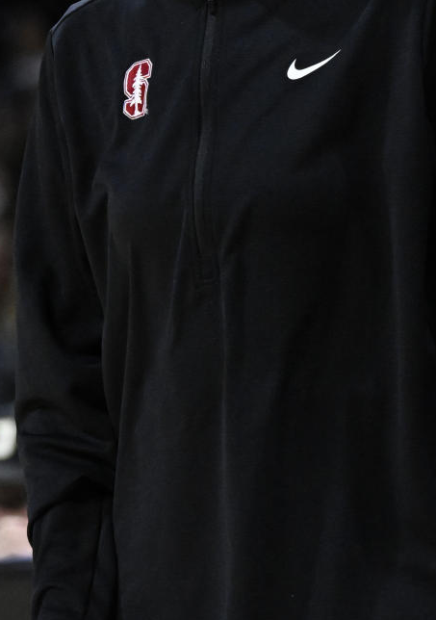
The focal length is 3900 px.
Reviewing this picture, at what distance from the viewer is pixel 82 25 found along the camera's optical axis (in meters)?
4.20

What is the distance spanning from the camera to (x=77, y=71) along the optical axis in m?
4.16

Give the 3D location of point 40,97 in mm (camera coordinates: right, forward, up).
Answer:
(-194, 4268, 232)

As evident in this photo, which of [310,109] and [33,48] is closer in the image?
[310,109]

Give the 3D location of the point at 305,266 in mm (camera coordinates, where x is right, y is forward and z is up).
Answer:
(81, 3617, 41)

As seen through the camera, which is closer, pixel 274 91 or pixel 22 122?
pixel 274 91

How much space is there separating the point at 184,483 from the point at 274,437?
5.9 inches

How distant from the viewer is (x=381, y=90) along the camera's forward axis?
3.72 m

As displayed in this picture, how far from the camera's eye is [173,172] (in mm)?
3776

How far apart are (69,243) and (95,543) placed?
352mm

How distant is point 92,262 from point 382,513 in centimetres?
58

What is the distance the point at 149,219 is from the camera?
148 inches

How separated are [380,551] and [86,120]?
738 mm

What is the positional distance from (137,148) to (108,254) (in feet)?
0.36

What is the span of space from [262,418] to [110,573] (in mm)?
403

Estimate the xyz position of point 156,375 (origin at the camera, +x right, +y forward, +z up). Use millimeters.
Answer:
(-60, 3773, -64)

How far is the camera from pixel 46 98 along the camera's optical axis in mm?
4217

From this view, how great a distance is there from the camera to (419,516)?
3.52 meters

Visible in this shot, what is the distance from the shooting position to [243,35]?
3.85 m

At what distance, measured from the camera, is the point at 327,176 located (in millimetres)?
3638

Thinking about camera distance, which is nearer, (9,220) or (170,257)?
(170,257)
